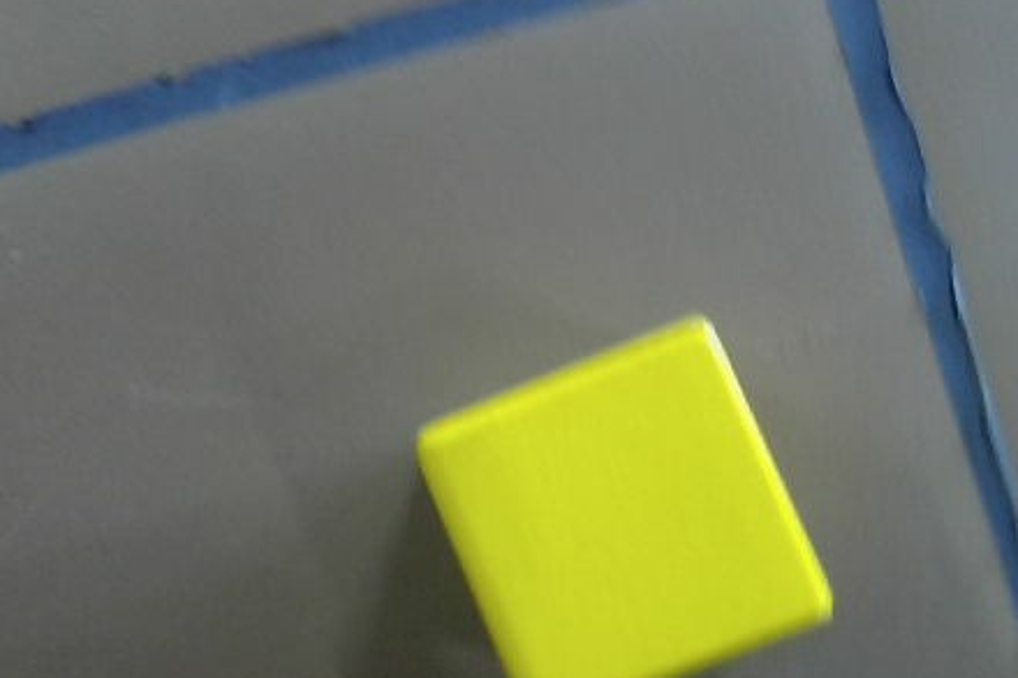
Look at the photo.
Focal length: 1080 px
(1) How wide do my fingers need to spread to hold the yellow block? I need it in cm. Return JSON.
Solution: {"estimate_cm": 4.9}
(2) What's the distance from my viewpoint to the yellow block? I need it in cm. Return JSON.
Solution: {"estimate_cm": 16.0}
